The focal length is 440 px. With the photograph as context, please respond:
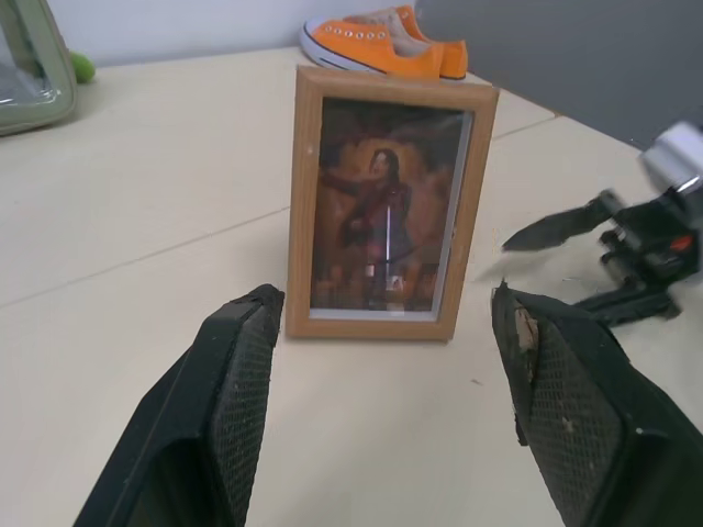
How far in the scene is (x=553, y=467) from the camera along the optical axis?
2.98 inches

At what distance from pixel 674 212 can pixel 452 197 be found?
137 millimetres

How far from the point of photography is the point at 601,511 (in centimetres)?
6.3

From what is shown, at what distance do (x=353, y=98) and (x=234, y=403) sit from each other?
0.189m

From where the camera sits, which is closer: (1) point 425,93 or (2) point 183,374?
(2) point 183,374

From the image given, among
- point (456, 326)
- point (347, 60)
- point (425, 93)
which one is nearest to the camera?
point (425, 93)

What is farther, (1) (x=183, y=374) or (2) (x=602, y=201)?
(2) (x=602, y=201)

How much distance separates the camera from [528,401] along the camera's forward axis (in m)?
0.085

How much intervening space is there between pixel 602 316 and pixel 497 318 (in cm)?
23.6

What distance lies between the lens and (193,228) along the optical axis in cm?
34.1

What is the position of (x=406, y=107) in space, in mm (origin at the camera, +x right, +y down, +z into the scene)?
(29, -84, 228)

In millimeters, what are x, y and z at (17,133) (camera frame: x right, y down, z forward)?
(-332, -131, 421)

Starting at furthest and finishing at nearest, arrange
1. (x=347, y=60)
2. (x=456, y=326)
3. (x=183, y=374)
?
(x=347, y=60), (x=456, y=326), (x=183, y=374)

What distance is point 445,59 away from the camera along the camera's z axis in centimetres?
67.9

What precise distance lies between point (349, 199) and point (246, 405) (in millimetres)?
182

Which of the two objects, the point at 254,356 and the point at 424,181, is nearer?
the point at 254,356

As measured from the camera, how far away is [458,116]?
0.232m

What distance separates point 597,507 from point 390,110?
203 mm

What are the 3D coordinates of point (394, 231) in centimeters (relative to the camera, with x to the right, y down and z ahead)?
(2.5, -2.0, 25.5)

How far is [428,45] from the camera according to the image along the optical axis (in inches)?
26.60

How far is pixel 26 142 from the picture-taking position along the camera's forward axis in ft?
1.349

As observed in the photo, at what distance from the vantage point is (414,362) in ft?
0.892

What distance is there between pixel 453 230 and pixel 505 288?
0.165 metres
